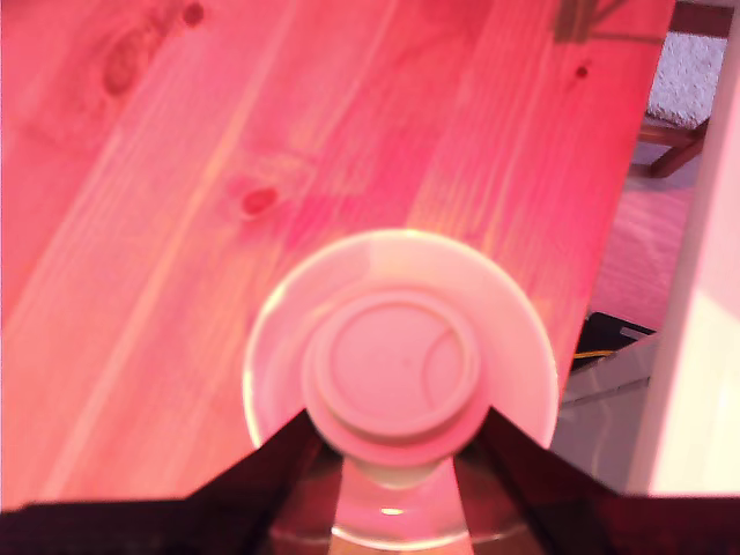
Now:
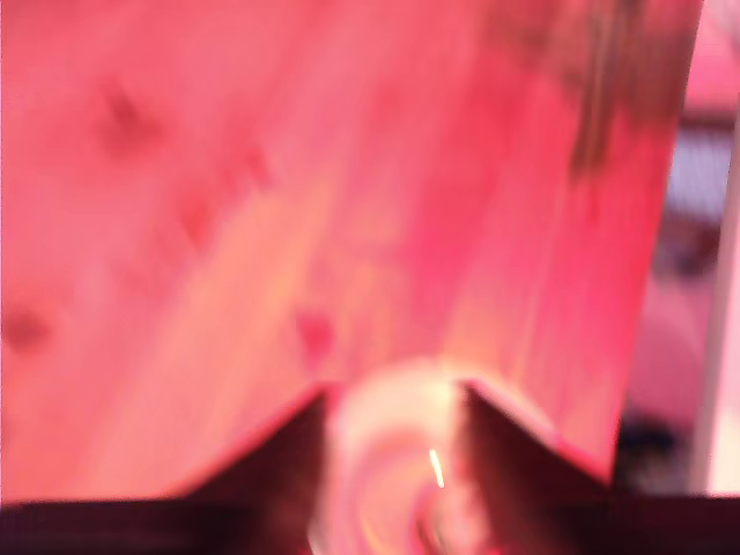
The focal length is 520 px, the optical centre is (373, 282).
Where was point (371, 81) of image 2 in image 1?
out of view
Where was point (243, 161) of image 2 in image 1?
out of view
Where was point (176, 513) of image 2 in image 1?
on the gripper
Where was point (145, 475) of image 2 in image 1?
[58, 353]
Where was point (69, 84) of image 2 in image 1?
out of view
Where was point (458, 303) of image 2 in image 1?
[421, 164]
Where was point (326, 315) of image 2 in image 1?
[268, 174]
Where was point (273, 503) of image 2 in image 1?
on the gripper
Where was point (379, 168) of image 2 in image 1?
out of view
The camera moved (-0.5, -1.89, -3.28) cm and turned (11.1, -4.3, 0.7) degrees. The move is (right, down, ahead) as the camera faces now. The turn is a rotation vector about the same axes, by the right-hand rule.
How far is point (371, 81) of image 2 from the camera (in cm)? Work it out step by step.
Same point in image 1: out of view, so can't triangulate
Depth by eye ≈ 33.6 cm
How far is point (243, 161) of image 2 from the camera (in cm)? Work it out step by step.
Same point in image 1: out of view, so can't triangulate
Depth by eye ≈ 31.6 cm
